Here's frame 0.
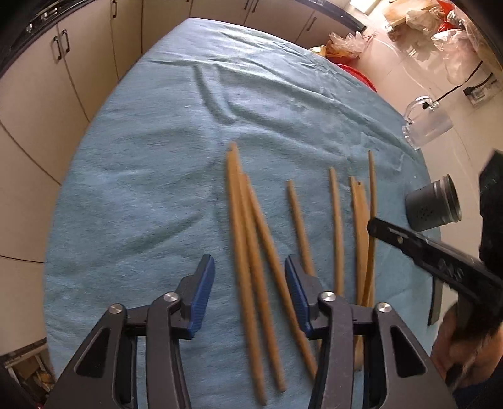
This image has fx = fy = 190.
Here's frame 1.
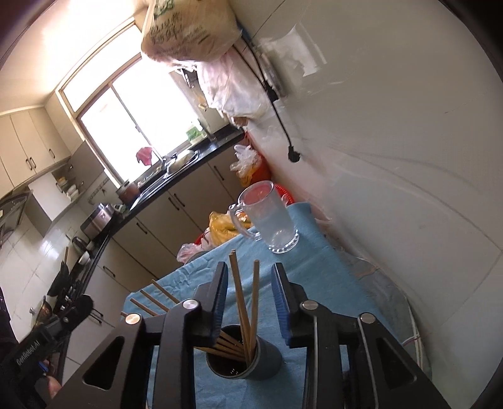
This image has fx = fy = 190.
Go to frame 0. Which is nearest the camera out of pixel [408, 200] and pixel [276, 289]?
For pixel [408, 200] versus pixel [276, 289], closer to the camera is pixel [276, 289].
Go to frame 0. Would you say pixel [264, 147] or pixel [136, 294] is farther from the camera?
Between pixel [264, 147] and pixel [136, 294], the more distant from the lens is pixel [264, 147].
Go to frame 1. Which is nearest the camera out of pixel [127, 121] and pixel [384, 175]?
Weighing pixel [127, 121] against pixel [384, 175] for camera distance, the nearer is pixel [384, 175].
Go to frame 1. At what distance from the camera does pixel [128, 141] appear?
The camera sees pixel [128, 141] at a depth of 163.0 centimeters.
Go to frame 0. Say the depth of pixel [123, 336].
The z-distance from the camera to pixel [123, 336] is 5.4 centimeters.
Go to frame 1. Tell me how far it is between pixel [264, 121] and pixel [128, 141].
distance from pixel [264, 121] to pixel [128, 141] is roughly 166.3 centimeters
